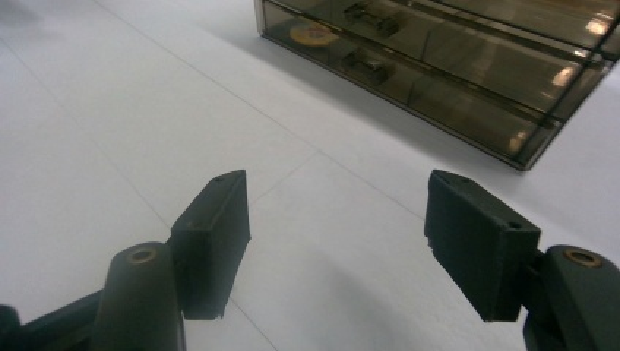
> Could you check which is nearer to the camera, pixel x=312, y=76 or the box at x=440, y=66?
The box at x=440, y=66.
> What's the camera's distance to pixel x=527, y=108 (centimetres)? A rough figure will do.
16 centimetres.
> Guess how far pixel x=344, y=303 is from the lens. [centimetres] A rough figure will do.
14 centimetres.
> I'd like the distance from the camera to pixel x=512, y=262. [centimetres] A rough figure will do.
7 centimetres.
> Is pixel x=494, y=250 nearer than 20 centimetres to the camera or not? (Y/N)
Y.
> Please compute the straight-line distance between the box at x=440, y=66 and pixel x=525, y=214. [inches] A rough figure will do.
4 inches.
